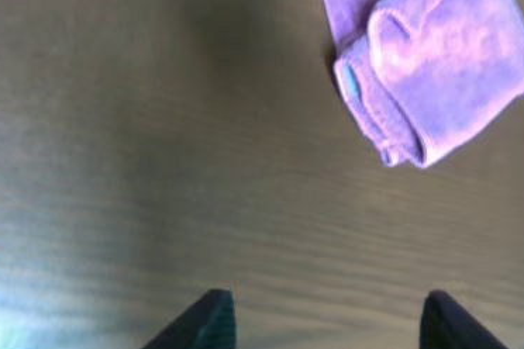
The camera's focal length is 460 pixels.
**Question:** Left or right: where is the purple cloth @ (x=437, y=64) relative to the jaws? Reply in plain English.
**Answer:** Should be right.

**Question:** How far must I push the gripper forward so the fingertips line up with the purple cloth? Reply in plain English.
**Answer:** 20.5 centimeters in the pointing direction.

